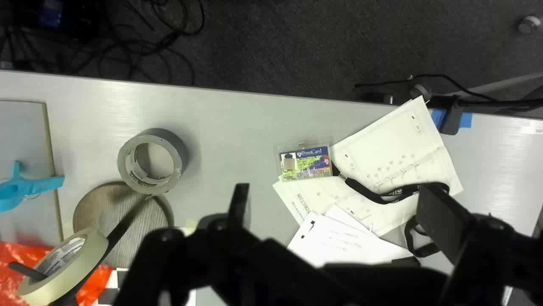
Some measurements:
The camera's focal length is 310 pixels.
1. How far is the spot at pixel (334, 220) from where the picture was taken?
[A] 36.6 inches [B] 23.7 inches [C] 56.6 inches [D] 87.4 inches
B
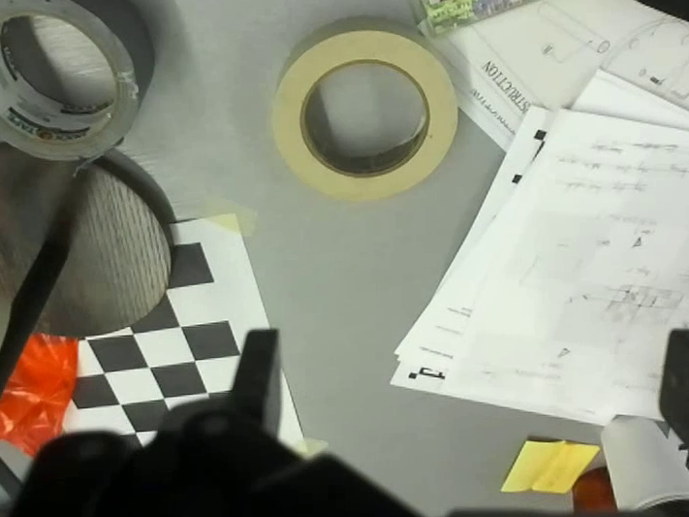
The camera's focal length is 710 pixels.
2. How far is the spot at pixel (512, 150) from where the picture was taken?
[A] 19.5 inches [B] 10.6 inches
A
